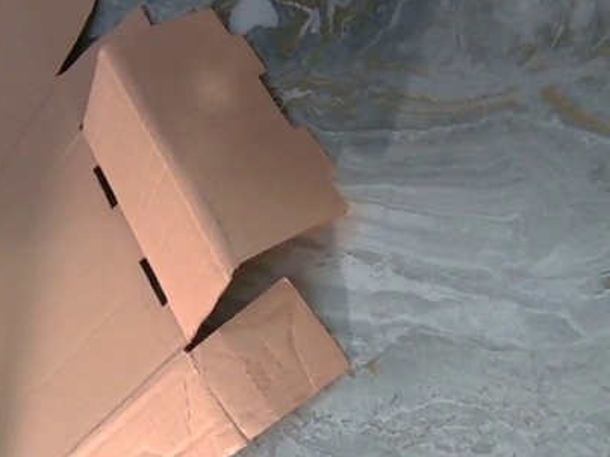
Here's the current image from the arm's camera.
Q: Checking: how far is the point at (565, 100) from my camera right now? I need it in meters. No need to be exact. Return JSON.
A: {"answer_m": 0.15}
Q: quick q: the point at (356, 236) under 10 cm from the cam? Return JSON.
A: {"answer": false}
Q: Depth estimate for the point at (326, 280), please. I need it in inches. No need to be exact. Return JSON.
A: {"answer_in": 7}
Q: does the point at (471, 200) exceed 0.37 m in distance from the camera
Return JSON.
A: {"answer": false}
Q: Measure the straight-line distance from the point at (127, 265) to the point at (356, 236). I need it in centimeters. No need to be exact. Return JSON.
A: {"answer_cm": 9}
